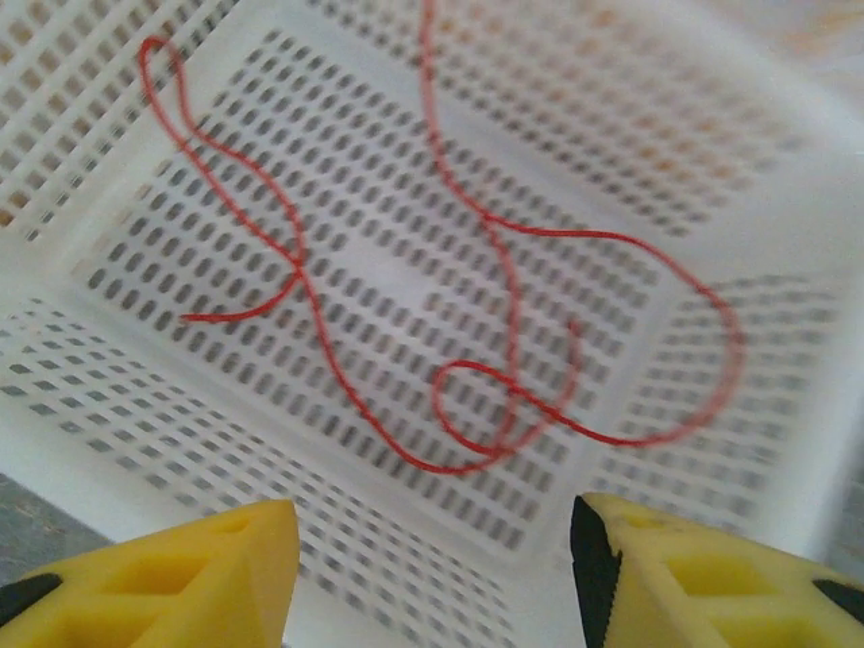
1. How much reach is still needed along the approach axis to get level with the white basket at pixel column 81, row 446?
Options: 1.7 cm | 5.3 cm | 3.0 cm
5.3 cm
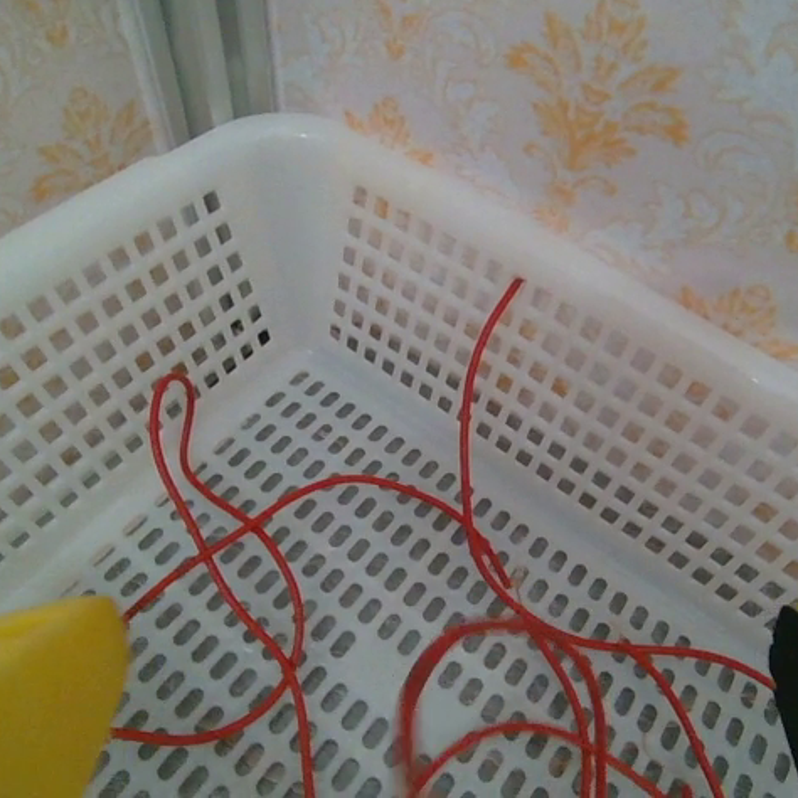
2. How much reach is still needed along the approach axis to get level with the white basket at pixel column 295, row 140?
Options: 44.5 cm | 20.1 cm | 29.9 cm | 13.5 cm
20.1 cm
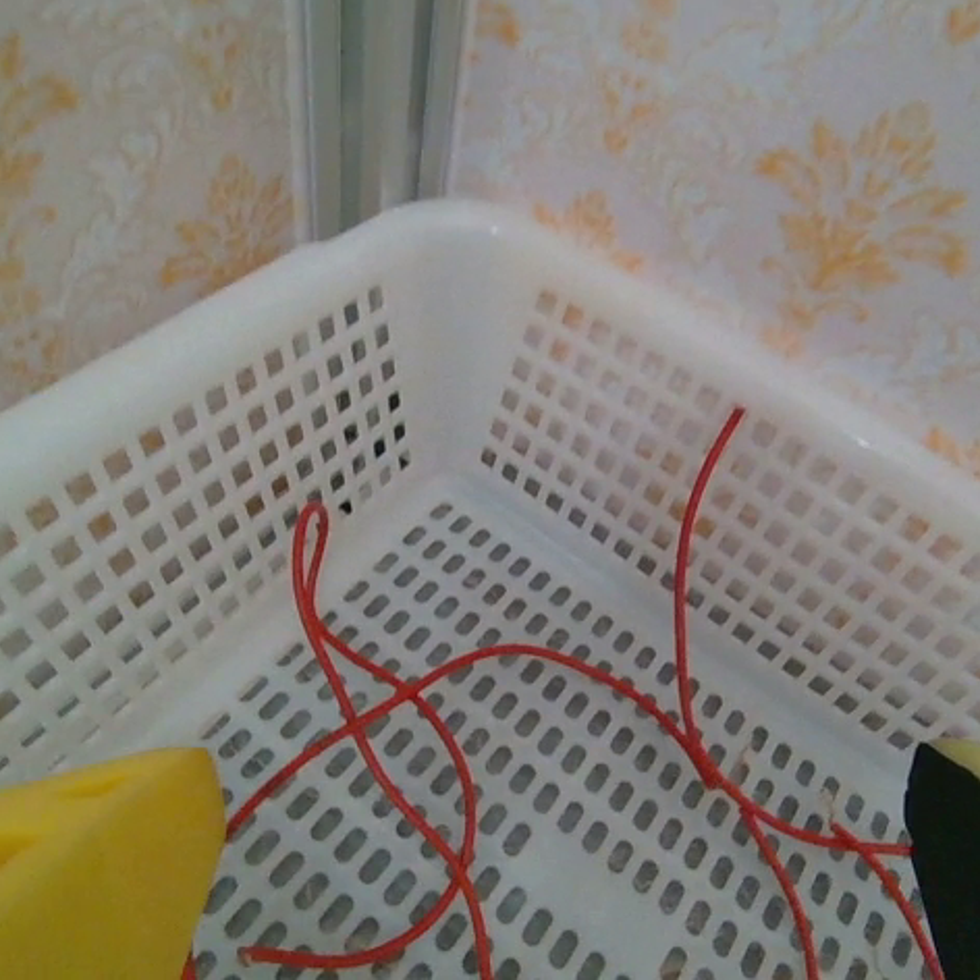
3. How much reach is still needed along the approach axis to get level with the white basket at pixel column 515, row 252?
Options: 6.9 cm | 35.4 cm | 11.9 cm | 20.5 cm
20.5 cm
